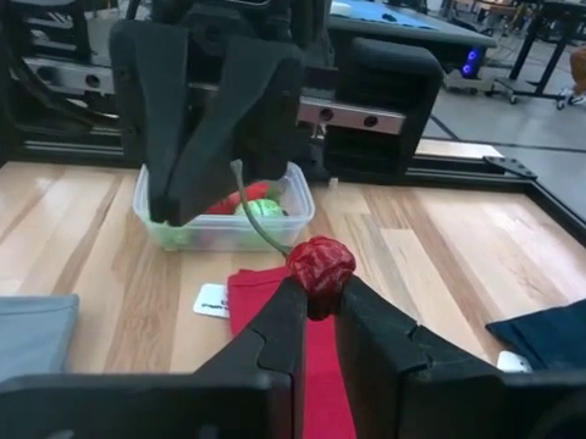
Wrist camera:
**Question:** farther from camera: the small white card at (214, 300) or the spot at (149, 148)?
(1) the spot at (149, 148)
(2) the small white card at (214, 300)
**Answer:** 2

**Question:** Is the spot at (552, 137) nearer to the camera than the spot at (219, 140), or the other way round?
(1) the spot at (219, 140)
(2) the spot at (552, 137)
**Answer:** 1

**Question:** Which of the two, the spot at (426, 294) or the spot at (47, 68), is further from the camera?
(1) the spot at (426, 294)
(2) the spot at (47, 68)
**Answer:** 1

